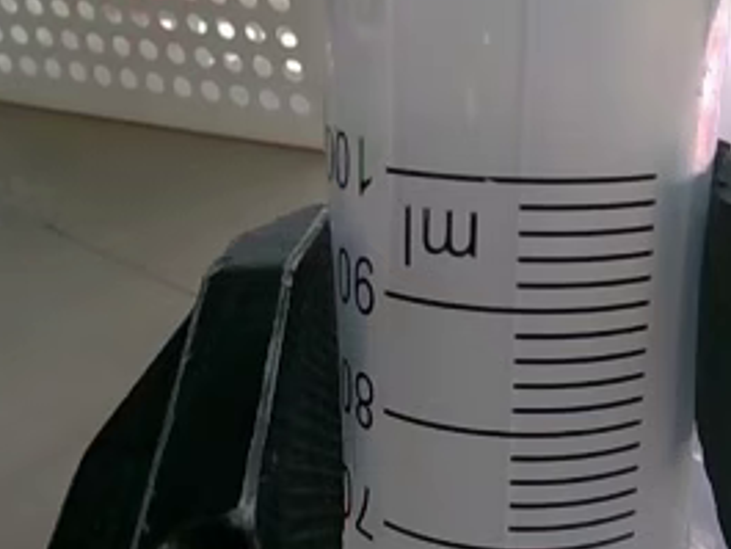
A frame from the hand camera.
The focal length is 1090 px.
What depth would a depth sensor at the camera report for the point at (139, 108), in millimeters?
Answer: 464 millimeters
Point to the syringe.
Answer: (536, 208)
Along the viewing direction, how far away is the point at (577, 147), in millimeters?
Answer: 78 millimeters
